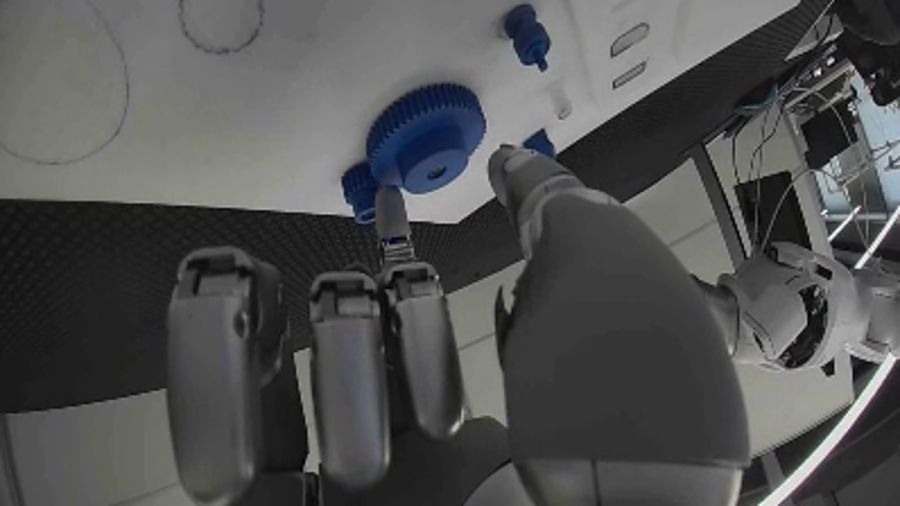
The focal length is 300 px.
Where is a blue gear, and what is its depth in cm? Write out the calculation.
Position in the image: (421, 143)
Edge pixels: (370, 158), (486, 119)
Size in the image = √((486 - 370)² + (158 - 119)²) = 122 px
True size ≈ 5.8 cm
Depth = focal length × true size / size in the image = 300 × 5.8 / 122 = 14.3 cm
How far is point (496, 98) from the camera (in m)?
0.157
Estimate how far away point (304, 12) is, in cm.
7.1
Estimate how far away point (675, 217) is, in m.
1.182
